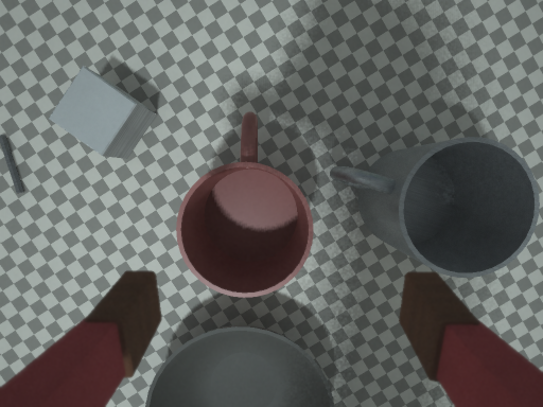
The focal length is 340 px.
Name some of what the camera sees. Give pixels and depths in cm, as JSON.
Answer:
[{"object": "cube", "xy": [102, 114], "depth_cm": 23.9}, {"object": "bowl", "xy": [240, 372], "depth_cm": 30.0}, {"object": "mug", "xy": [245, 225], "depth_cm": 28.9}]

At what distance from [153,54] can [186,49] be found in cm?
2.8

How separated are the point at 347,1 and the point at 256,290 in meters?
0.24

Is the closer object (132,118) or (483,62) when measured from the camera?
(132,118)

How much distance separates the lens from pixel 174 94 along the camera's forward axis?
28.3 cm

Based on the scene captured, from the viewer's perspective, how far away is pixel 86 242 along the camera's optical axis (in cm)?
29.3

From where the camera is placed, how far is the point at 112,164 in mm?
287

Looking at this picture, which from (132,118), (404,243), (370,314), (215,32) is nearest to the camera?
(404,243)

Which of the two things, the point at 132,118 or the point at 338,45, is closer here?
the point at 132,118

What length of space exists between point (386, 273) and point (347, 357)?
84mm

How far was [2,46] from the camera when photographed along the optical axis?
278 millimetres

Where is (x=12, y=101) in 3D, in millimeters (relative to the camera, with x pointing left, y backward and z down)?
(218, -282, -86)

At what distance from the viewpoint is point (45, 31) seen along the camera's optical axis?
278mm

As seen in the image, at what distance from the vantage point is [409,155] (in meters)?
0.22

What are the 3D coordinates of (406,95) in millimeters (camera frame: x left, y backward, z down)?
(-115, -286, -92)

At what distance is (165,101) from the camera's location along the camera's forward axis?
0.930ft

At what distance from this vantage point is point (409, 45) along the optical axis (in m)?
0.28

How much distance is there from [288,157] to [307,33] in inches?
4.09
